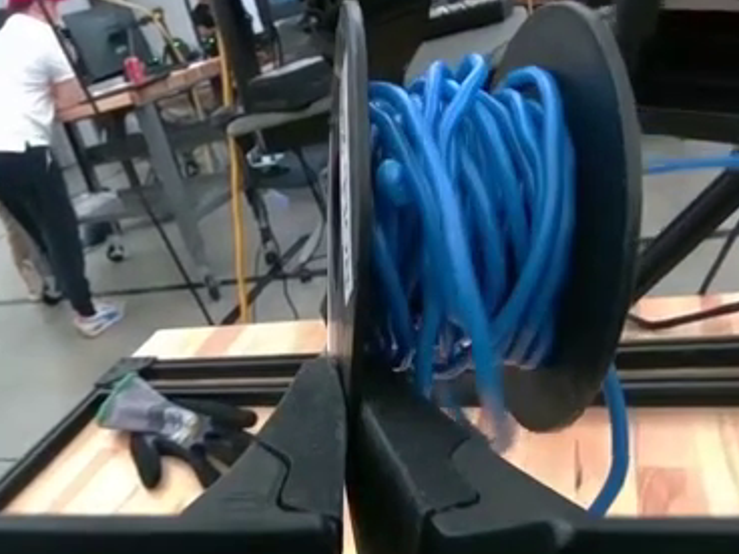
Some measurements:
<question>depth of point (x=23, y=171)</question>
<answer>261.4 cm or so.</answer>
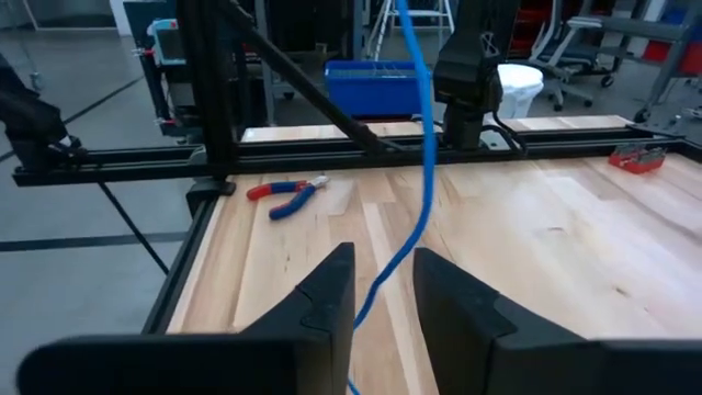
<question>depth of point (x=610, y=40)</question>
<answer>310.1 cm or so.</answer>
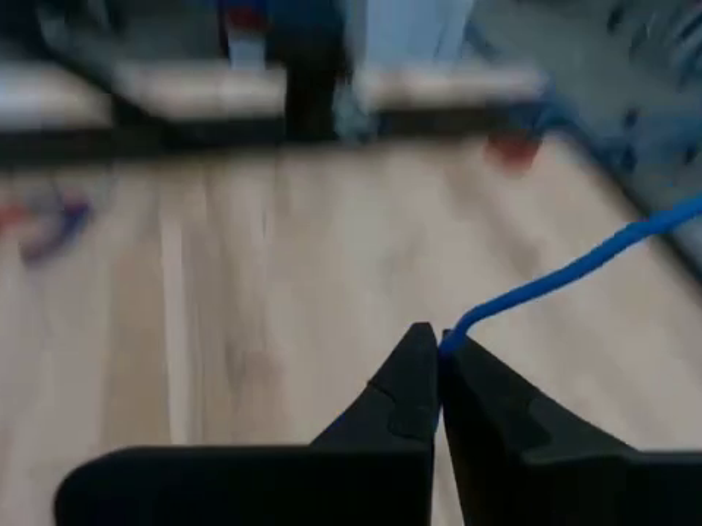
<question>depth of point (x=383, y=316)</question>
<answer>43.3 cm or so.</answer>
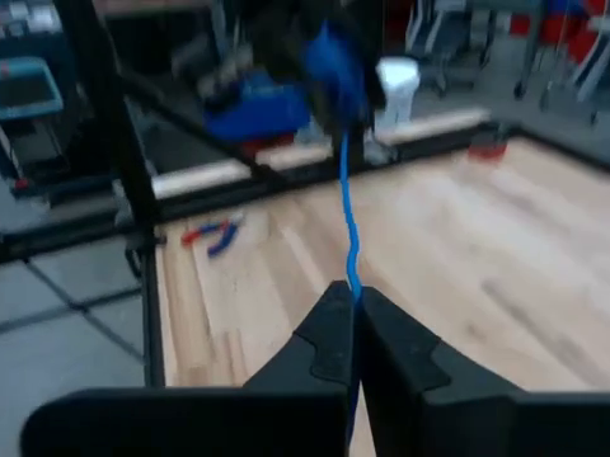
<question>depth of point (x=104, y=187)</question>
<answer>241.6 cm or so.</answer>
